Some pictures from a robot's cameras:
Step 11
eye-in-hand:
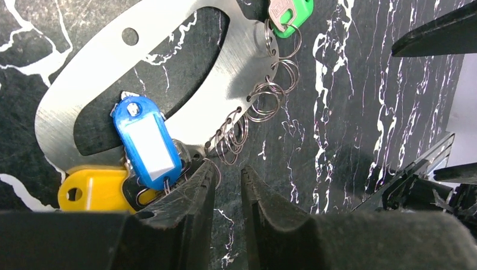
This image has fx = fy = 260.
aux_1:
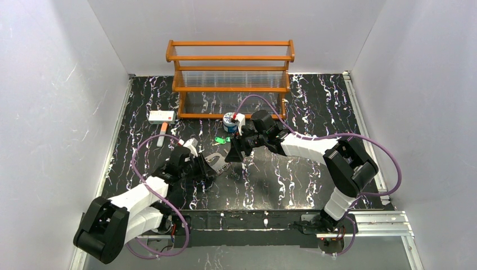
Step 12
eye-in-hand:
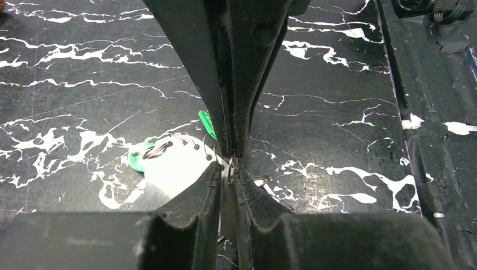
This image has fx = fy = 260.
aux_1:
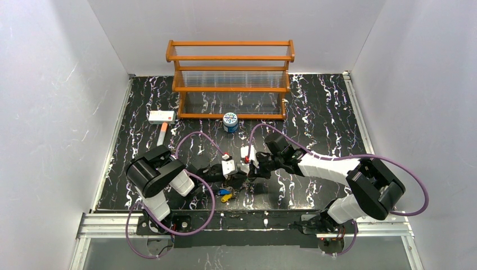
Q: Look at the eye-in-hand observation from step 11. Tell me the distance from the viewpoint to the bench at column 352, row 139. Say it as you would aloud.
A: Two hundred ninety-one millimetres.
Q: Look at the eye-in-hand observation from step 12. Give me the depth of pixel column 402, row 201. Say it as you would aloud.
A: One hundred seventy millimetres.
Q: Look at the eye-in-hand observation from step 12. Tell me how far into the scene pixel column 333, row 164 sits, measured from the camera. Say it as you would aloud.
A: One hundred eighty-four millimetres.
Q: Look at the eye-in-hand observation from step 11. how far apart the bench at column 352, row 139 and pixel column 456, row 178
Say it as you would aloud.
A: One hundred eighty-three millimetres.
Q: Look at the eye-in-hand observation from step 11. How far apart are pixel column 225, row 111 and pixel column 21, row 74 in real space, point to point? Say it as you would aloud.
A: One hundred one millimetres.
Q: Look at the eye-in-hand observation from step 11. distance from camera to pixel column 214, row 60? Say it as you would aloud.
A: One hundred forty-nine millimetres.
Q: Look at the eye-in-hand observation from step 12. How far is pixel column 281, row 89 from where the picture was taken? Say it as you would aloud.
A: Two hundred nineteen millimetres.
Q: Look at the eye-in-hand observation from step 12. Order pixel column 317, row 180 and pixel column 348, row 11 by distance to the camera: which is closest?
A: Pixel column 317, row 180.
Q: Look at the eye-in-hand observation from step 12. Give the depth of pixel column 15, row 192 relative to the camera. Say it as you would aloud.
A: One hundred seventy-nine millimetres.
